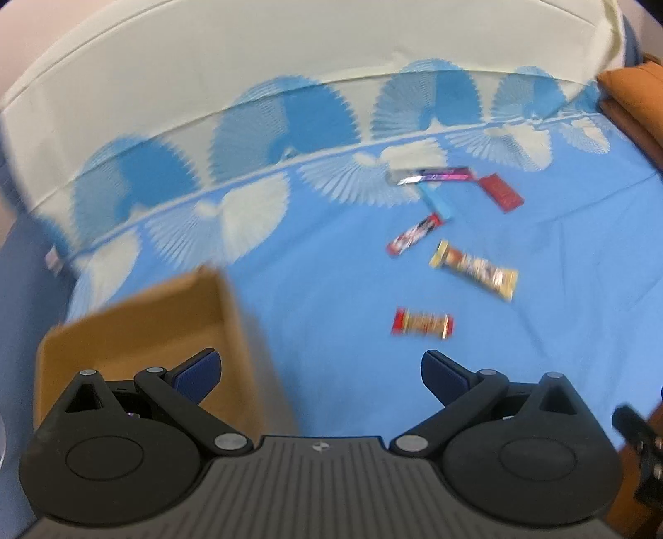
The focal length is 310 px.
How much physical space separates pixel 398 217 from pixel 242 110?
0.306 m

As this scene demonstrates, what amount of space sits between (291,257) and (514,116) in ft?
1.994

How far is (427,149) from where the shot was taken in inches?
20.58

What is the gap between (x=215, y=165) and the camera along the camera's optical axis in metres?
0.488

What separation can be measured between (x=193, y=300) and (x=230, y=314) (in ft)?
0.251

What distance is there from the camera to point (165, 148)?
17.17 inches

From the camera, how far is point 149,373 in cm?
8.8

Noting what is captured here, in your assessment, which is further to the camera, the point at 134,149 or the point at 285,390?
the point at 134,149

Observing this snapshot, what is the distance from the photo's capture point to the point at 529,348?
31.1cm

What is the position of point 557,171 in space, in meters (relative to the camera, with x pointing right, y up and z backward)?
(0.466, 0.210, -0.457)

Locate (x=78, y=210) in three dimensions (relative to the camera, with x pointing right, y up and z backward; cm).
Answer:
(-45.3, 12.3, -42.8)

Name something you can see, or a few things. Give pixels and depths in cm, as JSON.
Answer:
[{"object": "cardboard box", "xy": [137, 331], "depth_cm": 32.2}, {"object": "yellow bar", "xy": [475, 270], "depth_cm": 36.7}, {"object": "red-orange bar", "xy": [422, 324], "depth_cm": 35.0}]

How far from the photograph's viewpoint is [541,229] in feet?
1.300

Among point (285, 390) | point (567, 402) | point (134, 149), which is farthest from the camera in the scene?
point (134, 149)

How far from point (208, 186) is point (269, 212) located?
0.133 meters

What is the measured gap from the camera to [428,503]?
0.133 ft

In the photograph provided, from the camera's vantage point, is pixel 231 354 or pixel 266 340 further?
pixel 266 340

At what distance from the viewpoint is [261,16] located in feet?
1.115
